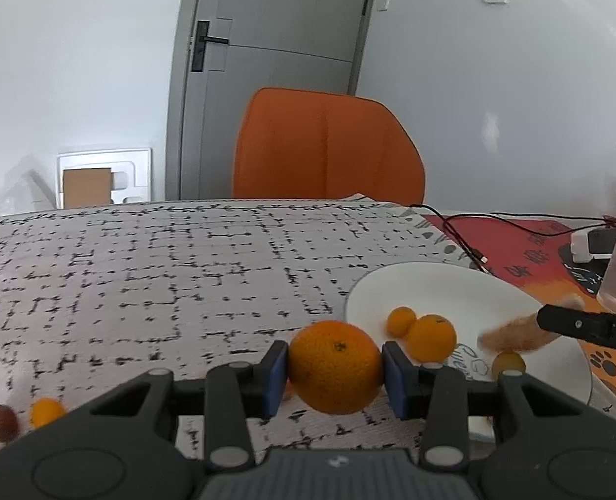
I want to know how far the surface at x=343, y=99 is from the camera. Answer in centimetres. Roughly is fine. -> 84 cm
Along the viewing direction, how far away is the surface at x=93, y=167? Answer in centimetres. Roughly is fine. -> 142 cm
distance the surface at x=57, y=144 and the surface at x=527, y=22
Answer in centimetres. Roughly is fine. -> 184 cm
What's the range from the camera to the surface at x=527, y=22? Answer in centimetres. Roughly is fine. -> 75 cm
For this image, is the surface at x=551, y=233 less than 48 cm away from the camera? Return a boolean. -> false
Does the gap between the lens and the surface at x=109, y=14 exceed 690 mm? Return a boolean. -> true
